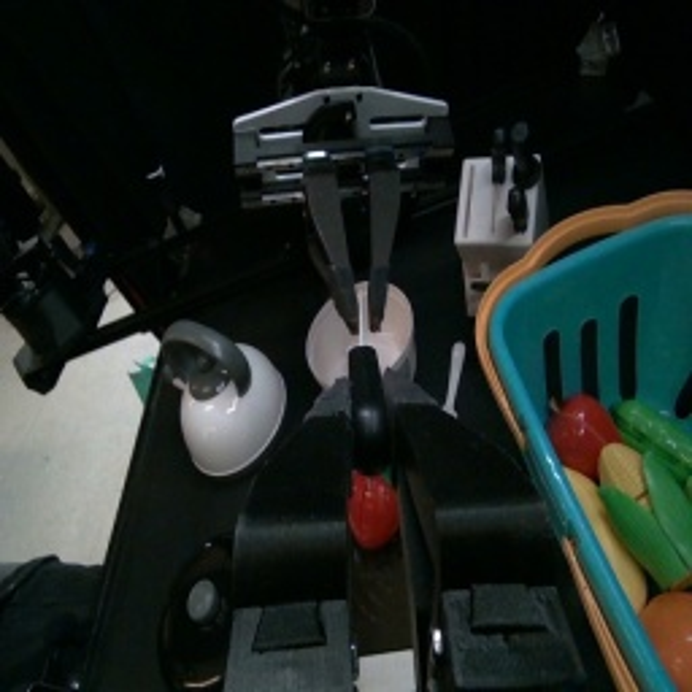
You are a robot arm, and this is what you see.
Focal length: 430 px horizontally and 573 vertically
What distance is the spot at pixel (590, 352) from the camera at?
0.366 meters.

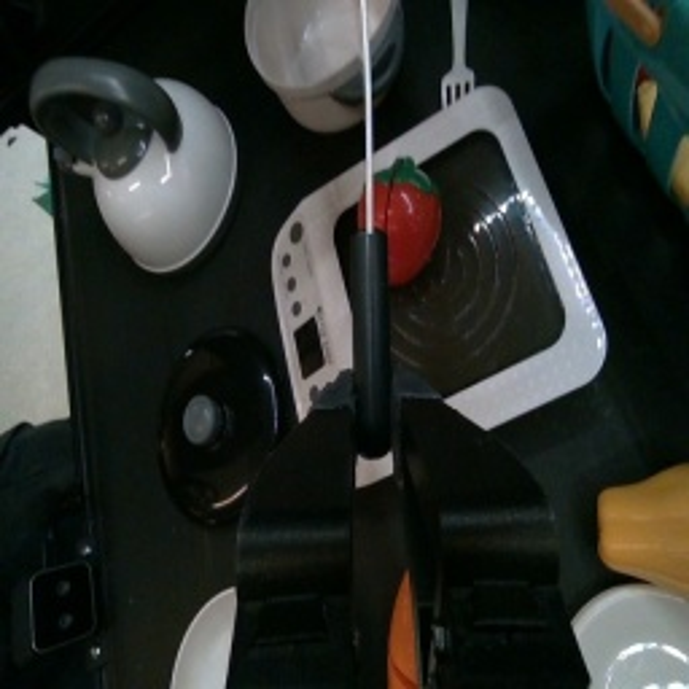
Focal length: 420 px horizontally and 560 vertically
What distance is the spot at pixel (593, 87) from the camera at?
0.280 meters.

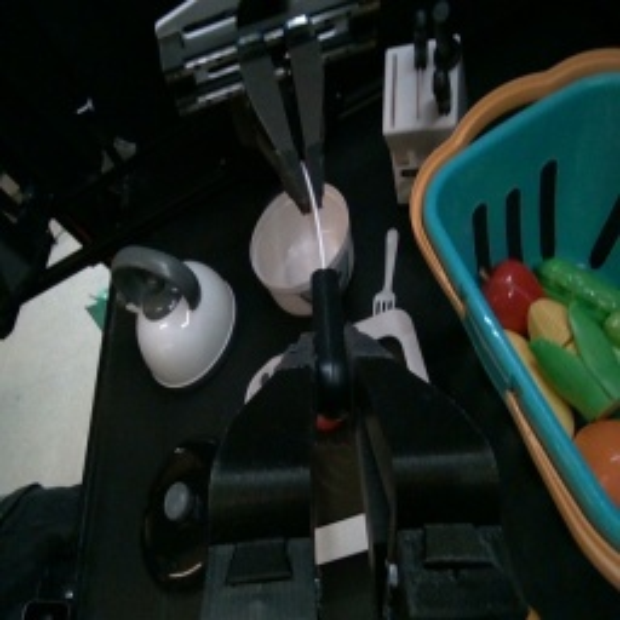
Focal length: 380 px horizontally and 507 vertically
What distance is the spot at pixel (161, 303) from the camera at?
0.413 meters.

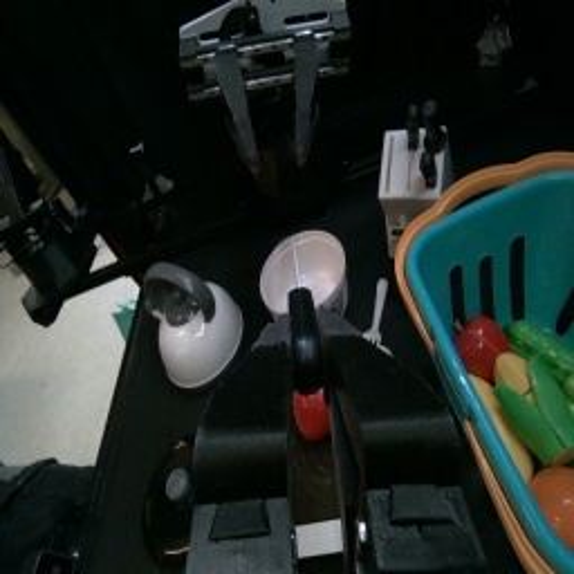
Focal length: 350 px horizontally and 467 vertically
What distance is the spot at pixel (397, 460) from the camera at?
0.071 meters.

